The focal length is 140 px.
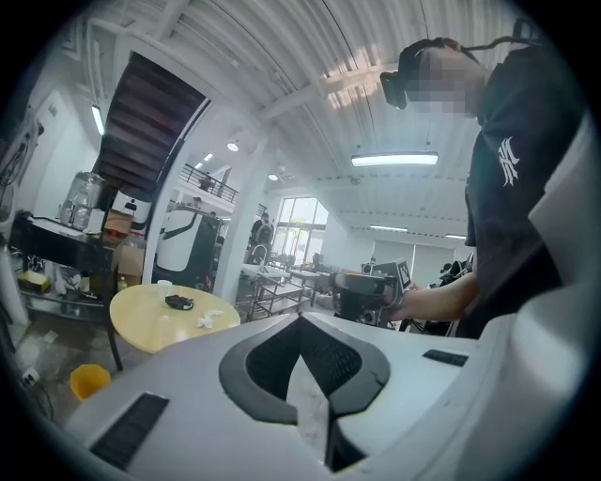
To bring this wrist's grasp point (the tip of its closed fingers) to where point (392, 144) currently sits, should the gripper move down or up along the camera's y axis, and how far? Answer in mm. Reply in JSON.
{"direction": "up", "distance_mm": 1436}

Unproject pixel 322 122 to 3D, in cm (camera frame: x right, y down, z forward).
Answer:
(30.5, -161.4, 159.0)

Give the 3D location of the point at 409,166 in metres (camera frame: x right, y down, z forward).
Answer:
(1.821, -1.237, 1.853)

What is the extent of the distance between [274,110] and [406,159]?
1745 mm

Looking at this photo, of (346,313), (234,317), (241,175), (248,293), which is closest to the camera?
(346,313)

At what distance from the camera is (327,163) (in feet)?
8.059

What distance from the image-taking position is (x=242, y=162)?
21.246 ft

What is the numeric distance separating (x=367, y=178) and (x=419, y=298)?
2.890m

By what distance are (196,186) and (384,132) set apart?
281.48 inches

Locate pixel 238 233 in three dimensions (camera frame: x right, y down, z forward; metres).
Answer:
(-0.728, -0.091, 1.613)

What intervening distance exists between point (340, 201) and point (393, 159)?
241.3 centimetres

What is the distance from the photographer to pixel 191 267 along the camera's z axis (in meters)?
1.505

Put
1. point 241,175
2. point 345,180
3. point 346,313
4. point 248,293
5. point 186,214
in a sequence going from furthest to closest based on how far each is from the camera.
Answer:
1. point 241,175
2. point 345,180
3. point 248,293
4. point 186,214
5. point 346,313

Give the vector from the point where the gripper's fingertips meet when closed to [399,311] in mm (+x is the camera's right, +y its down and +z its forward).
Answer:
(196, 91, 129)

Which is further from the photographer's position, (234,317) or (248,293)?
(248,293)

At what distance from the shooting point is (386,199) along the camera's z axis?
308.6cm

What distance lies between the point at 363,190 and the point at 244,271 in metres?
2.972

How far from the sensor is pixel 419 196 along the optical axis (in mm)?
2503

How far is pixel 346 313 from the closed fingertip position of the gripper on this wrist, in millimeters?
198

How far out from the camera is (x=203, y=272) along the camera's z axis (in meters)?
1.635

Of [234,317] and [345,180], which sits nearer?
[234,317]

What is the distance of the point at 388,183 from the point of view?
2.424m

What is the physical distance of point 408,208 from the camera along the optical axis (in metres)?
3.119

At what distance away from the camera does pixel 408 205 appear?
297.9 centimetres

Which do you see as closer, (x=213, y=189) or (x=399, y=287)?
(x=399, y=287)

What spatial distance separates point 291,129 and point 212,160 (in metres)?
6.865

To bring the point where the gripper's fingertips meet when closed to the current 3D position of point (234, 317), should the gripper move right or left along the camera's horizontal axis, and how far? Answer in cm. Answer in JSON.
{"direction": "left", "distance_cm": 33.4}
